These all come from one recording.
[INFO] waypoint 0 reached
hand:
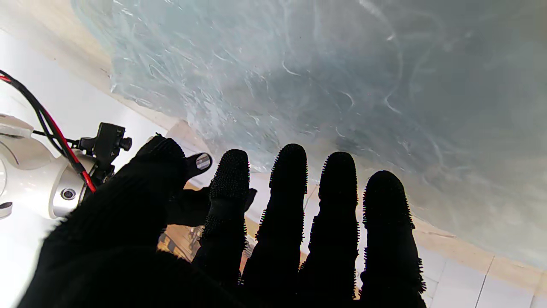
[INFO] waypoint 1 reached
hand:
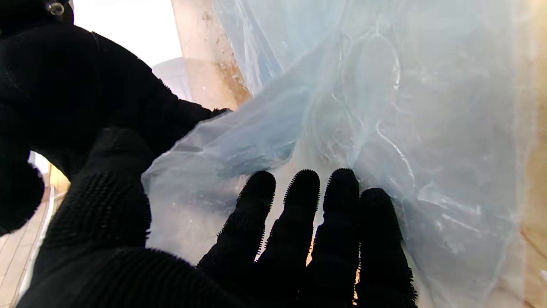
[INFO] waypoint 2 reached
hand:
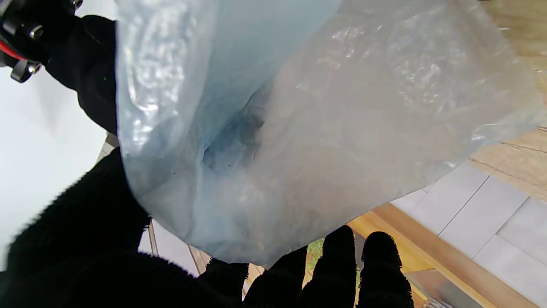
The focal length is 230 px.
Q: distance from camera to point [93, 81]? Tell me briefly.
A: Estimated at 4.8in.
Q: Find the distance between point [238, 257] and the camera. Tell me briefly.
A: Roughly 4.3in.
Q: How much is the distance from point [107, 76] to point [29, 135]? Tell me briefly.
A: Roughly 66.8in in a straight line.
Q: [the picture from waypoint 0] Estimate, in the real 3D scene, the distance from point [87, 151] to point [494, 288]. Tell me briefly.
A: Just about 22.3in.
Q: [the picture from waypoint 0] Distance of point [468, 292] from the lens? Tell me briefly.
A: Roughly 13.5in.
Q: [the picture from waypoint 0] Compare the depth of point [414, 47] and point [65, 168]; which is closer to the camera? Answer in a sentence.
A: Point [414, 47] is closer to the camera.
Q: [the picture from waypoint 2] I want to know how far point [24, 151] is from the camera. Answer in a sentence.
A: The depth is 50.7in.
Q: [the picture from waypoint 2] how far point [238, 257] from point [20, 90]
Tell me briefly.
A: 67.3in
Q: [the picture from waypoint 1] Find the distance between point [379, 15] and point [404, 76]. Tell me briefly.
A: Around 1.2in.
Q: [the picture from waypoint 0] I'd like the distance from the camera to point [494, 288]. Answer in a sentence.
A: I'd say 12.8in.
